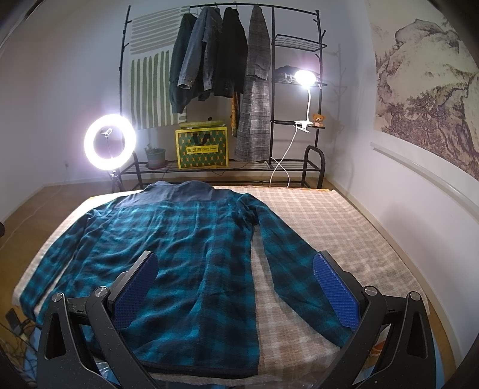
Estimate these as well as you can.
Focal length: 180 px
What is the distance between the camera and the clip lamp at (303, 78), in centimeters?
77.4 cm

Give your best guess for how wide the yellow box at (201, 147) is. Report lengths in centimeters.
33.2 cm

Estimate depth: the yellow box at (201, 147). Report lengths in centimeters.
112.7 cm

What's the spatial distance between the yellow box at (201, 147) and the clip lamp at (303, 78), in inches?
29.5 in

